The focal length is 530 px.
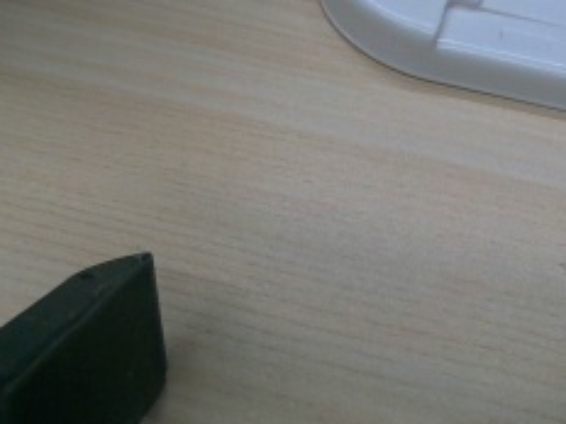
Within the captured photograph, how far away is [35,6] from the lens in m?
0.157

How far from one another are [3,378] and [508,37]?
0.378ft

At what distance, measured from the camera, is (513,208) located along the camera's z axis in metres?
0.107

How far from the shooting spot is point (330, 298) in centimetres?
10.2

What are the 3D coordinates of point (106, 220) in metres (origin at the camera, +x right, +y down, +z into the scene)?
(-0.036, 0.002, 0.119)

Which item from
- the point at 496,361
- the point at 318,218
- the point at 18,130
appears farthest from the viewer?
the point at 18,130

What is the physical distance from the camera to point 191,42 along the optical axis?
143 mm

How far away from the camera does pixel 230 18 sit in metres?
0.146

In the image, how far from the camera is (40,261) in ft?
0.379

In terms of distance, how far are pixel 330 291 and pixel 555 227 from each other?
0.049 metres

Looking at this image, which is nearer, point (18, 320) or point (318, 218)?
point (18, 320)

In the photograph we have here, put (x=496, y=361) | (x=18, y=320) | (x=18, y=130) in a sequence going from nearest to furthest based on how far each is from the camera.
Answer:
(x=18, y=320) → (x=496, y=361) → (x=18, y=130)

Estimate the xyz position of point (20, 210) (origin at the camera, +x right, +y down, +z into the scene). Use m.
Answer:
(-0.055, 0.000, 0.123)

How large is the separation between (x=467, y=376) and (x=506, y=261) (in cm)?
2.5

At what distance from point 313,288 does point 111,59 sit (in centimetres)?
8.2

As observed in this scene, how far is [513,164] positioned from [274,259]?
5.6 cm

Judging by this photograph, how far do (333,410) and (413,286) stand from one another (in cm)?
2.8

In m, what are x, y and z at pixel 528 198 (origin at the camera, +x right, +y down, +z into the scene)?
(0.052, -0.003, 0.107)

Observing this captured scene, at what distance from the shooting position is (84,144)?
130 mm

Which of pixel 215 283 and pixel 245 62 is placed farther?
pixel 245 62

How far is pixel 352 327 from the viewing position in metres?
0.099

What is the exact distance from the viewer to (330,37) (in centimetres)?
13.9
